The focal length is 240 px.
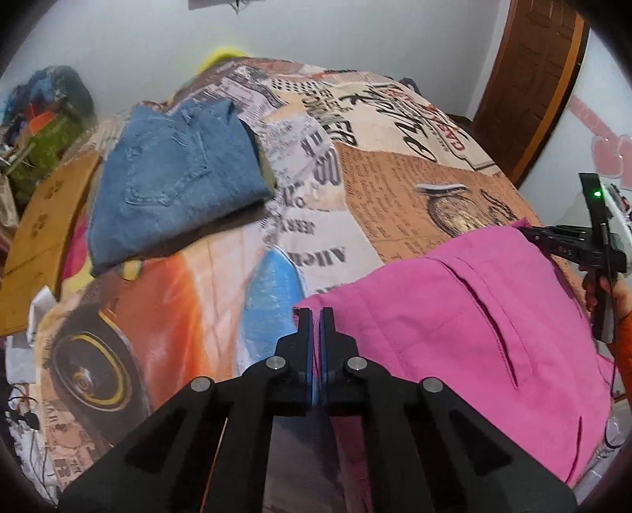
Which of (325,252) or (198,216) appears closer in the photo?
(325,252)

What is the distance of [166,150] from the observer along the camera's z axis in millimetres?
235

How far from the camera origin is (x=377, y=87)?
0.47 metres

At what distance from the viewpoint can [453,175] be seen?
32.4cm

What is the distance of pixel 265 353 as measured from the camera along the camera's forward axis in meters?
0.13

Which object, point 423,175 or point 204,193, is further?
point 423,175

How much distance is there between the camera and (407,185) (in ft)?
0.90

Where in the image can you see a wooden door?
(533, 79)

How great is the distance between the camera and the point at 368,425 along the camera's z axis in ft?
0.18

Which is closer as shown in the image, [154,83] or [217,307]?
[217,307]

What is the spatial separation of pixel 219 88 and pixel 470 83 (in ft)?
7.16

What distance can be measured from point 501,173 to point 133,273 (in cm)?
64.8

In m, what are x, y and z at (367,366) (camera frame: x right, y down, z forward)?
(0.016, 0.037, 0.073)

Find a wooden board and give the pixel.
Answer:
(40,221)

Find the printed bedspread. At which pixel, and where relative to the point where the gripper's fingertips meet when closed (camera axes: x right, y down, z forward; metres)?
(395, 186), offset (0.094, -0.116, 0.141)

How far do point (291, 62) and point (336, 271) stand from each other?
0.70 meters

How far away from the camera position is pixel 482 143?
5.484ft

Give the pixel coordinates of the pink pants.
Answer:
[454, 316]

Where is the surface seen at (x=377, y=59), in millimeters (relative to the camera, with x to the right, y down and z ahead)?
(398, -1300, 1197)

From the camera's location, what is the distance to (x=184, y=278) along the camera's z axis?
0.646 feet

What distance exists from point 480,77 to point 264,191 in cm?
242.2
